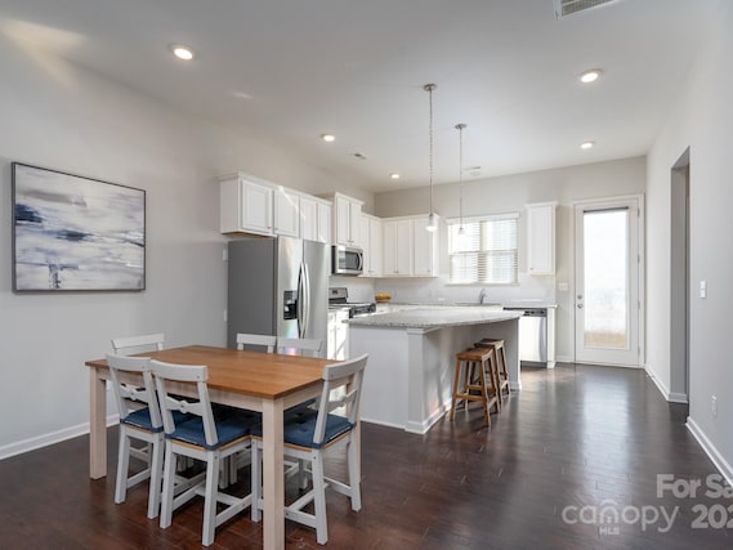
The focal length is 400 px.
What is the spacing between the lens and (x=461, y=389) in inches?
160

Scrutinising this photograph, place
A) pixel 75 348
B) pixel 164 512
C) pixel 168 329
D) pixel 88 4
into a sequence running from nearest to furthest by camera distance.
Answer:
1. pixel 164 512
2. pixel 88 4
3. pixel 75 348
4. pixel 168 329

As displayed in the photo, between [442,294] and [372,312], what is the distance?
4.52 ft

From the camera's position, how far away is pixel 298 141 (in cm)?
485

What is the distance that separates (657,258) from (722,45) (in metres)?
2.75

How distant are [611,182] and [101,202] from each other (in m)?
6.17

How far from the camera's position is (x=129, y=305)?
3.57 metres

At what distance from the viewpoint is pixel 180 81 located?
3.46 metres

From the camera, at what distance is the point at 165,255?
386 centimetres

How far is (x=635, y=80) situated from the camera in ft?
11.0

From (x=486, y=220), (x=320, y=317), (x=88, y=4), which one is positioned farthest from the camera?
(x=486, y=220)

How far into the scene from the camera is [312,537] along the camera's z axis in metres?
1.90

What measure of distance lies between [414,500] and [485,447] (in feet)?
2.99

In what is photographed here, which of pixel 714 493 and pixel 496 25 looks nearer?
pixel 714 493

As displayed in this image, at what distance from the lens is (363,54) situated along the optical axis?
9.95ft

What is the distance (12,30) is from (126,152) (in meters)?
1.02

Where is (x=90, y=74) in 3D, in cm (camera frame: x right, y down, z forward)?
(-224, -163, 331)

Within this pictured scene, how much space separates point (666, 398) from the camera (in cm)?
395

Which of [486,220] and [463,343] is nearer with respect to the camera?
[463,343]

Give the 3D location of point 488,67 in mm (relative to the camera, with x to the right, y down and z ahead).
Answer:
(991, -1672, 3188)

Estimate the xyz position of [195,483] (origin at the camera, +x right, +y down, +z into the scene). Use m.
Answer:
(-0.98, 1.19, 2.31)

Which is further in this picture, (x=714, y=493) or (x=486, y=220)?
(x=486, y=220)

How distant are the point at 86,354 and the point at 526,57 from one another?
4.20m
